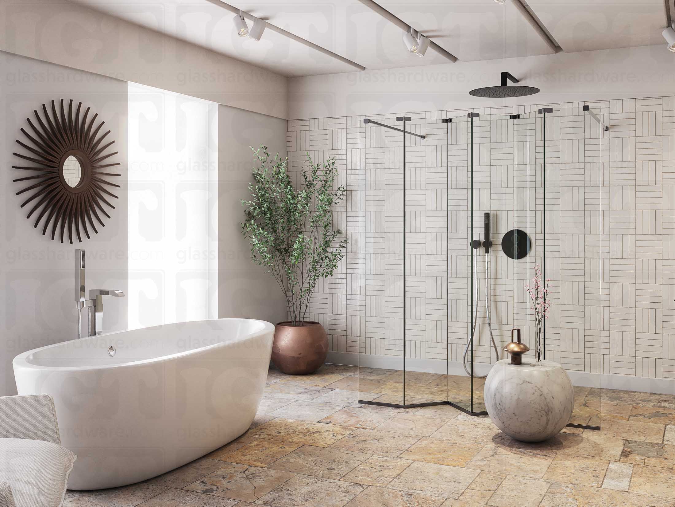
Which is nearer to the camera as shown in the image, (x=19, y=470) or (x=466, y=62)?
(x=19, y=470)

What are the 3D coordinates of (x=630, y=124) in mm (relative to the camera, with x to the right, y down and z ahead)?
(2268, -997, 4645)

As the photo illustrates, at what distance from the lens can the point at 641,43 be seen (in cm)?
453

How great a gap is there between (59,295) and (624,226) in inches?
161

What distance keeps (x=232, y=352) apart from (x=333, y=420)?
1036 mm

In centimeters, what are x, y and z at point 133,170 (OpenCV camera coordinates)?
(-151, -61, 445)

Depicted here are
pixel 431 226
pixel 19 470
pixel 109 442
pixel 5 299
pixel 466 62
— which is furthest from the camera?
pixel 466 62

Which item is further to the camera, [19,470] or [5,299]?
[5,299]

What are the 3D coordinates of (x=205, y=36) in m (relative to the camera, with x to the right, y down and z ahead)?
(-0.97, -1.59, 4.41)

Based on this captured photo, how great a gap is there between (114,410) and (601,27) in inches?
155

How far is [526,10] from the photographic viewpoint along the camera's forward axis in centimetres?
390

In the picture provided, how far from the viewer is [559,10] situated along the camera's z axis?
387 cm

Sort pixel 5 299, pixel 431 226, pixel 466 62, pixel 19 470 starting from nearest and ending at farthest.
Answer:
1. pixel 19 470
2. pixel 5 299
3. pixel 431 226
4. pixel 466 62

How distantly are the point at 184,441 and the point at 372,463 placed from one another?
998 millimetres

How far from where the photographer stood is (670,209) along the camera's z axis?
455 centimetres

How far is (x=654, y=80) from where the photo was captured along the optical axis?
457 centimetres

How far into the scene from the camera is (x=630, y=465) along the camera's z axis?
3.16 meters

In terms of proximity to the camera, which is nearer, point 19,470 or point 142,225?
point 19,470

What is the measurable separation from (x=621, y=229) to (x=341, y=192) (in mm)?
2413

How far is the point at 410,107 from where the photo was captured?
211 inches

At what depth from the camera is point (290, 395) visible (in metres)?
4.59

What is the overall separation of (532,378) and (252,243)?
2.84 m

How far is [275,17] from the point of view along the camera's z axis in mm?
4023
